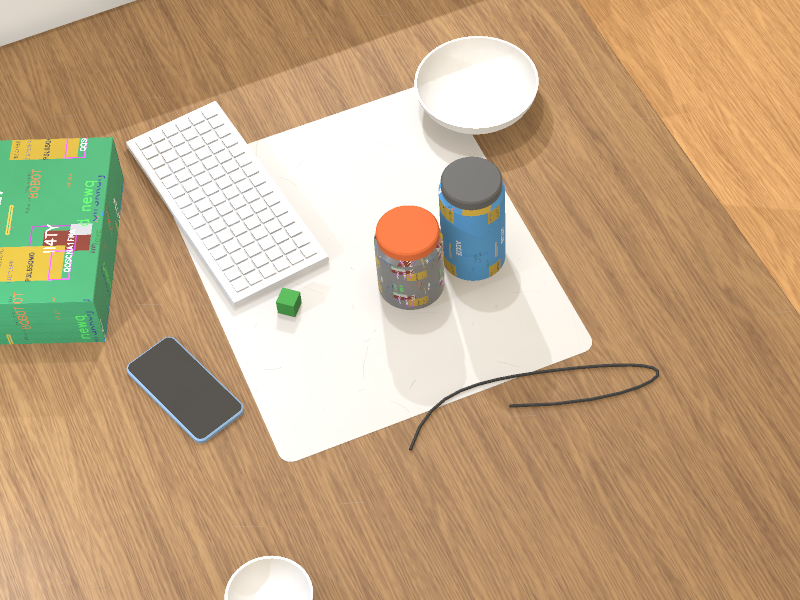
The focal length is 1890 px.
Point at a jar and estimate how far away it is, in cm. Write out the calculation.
Location: (472, 218)
Opposite edges: (440, 219), (504, 218)
Apparent size = sqrt((504 - 440)^2 + (219 - 218)^2) = 64 px
Actual size ≈ 7.5 cm
Depth = focal length * actual size / apparent size = 1890 * 7.5 / 64 = 221.5 cm
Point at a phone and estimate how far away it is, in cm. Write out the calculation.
Location: (185, 389)
Opposite edges: (164, 410), (205, 368)
Apparent size = sqrt((205 - 164)^2 + (410 - 368)^2) = 59 px
Actual size ≈ 7.1 cm
Depth = focal length * actual size / apparent size = 1890 * 7.1 / 59 = 227.4 cm
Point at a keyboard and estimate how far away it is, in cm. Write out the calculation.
Location: (227, 203)
Opposite edges: (184, 230), (268, 174)
Apparent size = sqrt((268 - 184)^2 + (230 - 174)^2) = 101 px
Actual size ≈ 13.1 cm
Depth = focal length * actual size / apparent size = 1890 * 13.1 / 101 = 245.1 cm
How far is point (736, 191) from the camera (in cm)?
326.8
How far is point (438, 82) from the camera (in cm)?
245.8
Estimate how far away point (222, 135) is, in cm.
241.9
